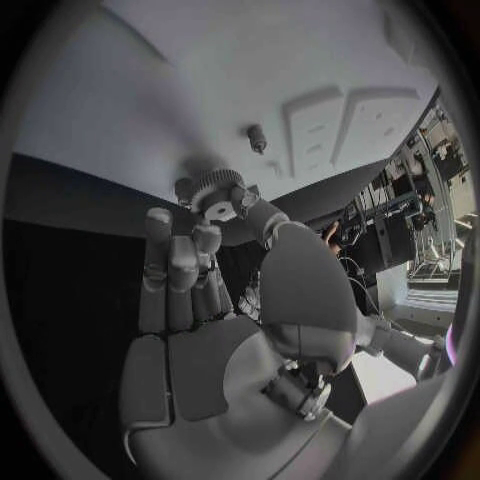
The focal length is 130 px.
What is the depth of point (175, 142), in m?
0.09
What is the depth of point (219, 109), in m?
0.08
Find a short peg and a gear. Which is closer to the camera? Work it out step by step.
Short peg: pixel (256, 136), depth: about 9.5 cm
Gear: pixel (215, 191), depth: about 12.7 cm
Comparison: 9.5 < 12.7
Closer: short peg
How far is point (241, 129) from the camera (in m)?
0.10
